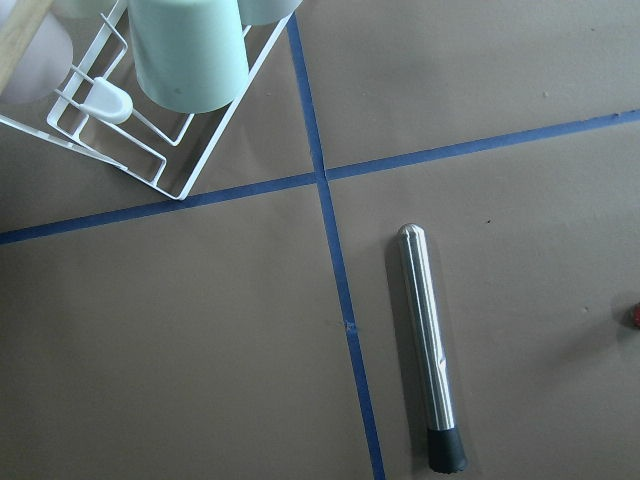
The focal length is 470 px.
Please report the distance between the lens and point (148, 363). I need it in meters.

0.401 metres

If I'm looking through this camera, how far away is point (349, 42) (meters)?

0.401 metres

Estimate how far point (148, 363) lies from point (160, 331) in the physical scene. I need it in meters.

0.029 metres

